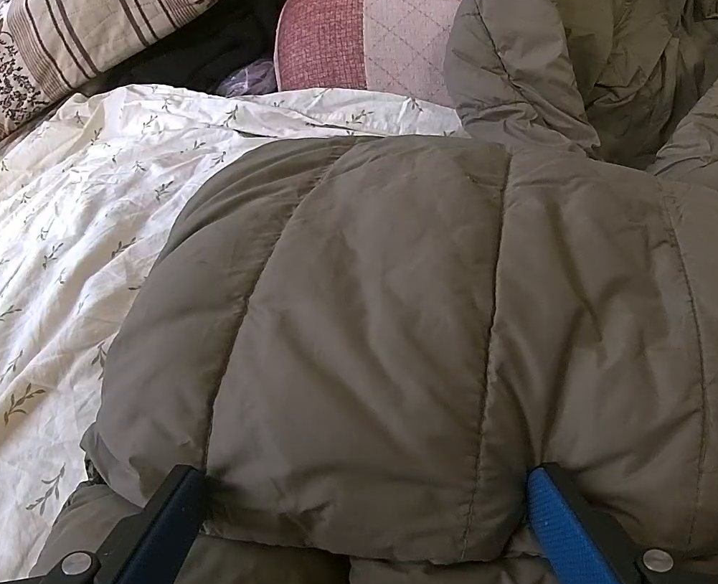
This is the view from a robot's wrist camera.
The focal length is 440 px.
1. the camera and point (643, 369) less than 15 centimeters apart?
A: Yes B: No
A
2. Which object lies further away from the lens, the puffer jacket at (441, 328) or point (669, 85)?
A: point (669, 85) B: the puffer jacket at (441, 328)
A
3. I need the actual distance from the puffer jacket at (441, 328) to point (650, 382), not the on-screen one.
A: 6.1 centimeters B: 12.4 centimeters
A
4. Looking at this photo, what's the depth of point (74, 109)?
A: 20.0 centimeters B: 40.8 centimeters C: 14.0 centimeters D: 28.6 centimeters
B
